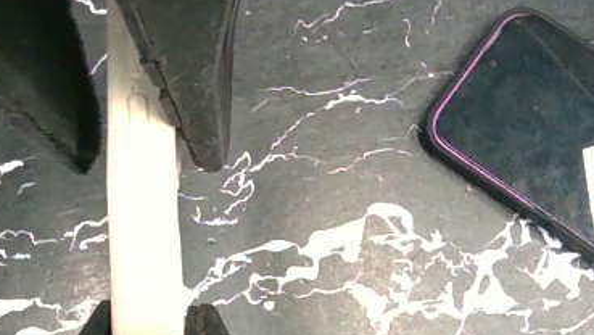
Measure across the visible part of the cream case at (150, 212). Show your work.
Real size ~ 1.2 cm
Edge pixels: (109, 214), (178, 212)
Size in the image = sqrt((178 - 109)**2 + (214 - 212)**2) = 69 px
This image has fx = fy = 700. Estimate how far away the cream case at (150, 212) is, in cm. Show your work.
Distance from the camera = focal length * real size / size in the image = 700 * 1.2 / 69 = 12.2 cm
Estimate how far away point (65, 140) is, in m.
0.130
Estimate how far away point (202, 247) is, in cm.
31.9
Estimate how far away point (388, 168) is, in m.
0.313
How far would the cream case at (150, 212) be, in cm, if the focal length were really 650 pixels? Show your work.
Distance from the camera = focal length * real size / size in the image = 650 * 1.2 / 69 = 11.3 cm
